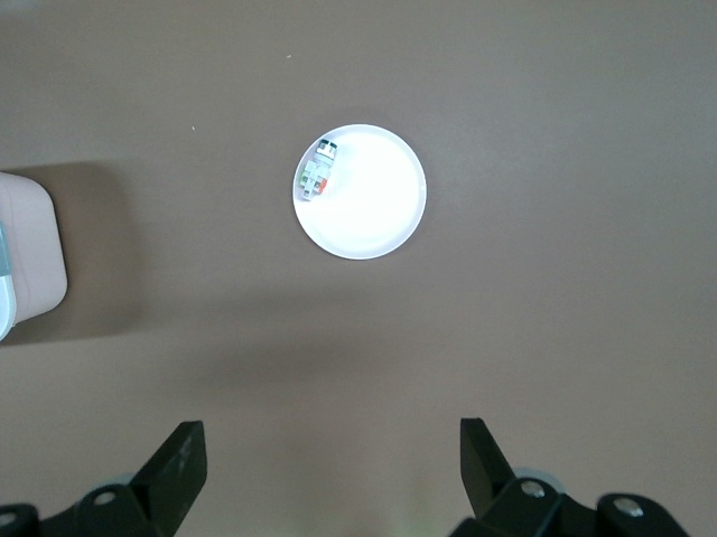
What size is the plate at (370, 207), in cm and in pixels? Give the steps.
Actual size ≈ 18.5 cm
Edge pixels: (359, 124), (359, 258)
Size in pixels = 258 - 124 = 134 px
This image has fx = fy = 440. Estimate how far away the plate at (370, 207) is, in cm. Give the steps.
Depth = focal length · actual size / size in pixels = 440 · 18.5 / 134 = 60.7 cm
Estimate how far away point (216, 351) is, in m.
0.65
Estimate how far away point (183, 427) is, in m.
0.15
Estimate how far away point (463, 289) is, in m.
0.63
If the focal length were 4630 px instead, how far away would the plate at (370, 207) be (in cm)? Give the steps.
Depth = focal length · actual size / size in pixels = 4630 · 18.5 / 134 = 639.2 cm
